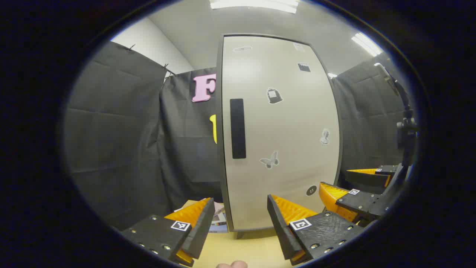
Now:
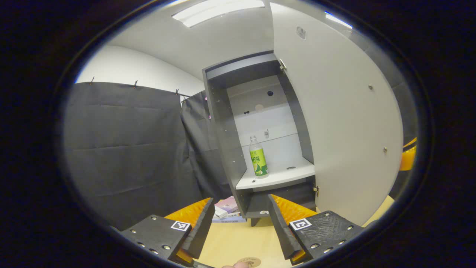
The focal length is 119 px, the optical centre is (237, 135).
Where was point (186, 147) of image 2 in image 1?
[155, 128]
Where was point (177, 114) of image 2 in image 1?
[156, 88]
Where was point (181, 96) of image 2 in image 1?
[168, 72]
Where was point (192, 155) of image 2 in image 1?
[160, 139]
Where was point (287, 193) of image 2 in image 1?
hidden
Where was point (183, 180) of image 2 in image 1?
[145, 170]
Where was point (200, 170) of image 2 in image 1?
[167, 159]
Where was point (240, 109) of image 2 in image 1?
hidden
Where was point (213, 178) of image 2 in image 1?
[181, 171]
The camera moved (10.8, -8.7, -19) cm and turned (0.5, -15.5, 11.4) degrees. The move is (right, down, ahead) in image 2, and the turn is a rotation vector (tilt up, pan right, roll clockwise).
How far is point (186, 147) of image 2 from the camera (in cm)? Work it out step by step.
Same point in image 1: (155, 128)
Lens distortion: too large to triangulate
Depth by eye ~ 125.8 cm
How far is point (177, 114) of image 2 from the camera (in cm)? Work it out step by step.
Same point in image 1: (156, 88)
Lens distortion: too large to triangulate
Depth by eye ~ 132.1 cm
